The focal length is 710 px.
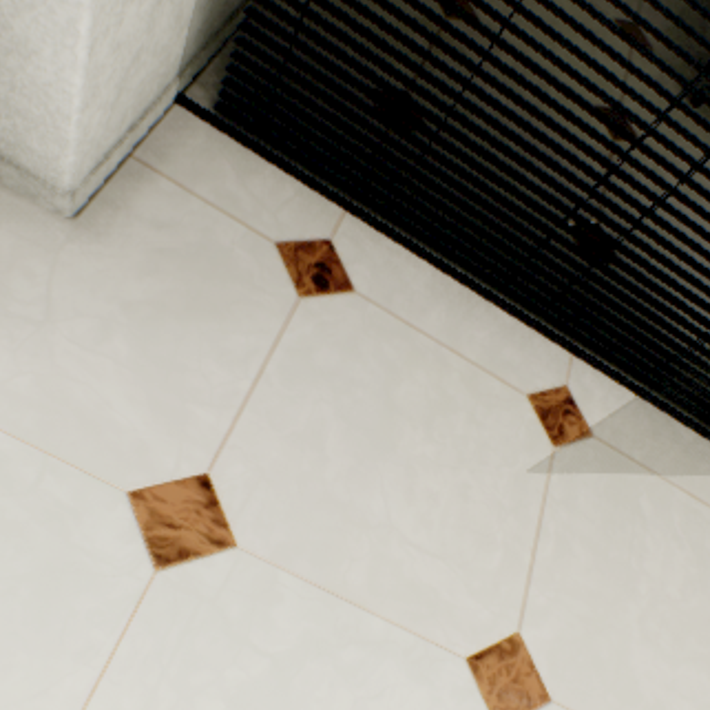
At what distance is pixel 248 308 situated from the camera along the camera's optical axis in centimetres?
164

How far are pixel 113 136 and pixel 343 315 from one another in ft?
2.04

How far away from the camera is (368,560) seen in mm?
1411

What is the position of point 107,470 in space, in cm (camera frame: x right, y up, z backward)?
(-45, -22, -130)

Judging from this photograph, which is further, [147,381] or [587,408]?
[587,408]

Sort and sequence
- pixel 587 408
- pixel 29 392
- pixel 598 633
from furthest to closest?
pixel 587 408 > pixel 598 633 > pixel 29 392

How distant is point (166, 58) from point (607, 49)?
0.95 meters

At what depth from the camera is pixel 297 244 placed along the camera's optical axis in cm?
182

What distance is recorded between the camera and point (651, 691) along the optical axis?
4.99 ft

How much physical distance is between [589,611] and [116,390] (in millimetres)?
1158

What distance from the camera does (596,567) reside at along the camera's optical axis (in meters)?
1.65

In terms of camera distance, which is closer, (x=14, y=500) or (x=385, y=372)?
(x=14, y=500)

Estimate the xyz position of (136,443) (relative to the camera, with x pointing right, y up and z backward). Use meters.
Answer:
(-0.42, -0.18, -1.35)

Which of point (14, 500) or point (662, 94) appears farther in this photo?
point (662, 94)

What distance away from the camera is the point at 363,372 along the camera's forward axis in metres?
1.68

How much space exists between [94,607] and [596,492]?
4.09 feet

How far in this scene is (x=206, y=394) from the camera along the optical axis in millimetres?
1473

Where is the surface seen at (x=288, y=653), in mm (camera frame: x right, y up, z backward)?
(-123, -556, -1237)

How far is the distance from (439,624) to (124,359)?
2.74ft

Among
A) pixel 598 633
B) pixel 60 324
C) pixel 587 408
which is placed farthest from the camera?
pixel 587 408

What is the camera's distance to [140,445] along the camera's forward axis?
135 cm

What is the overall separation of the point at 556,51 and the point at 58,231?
2183mm

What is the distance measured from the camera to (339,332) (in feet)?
5.63
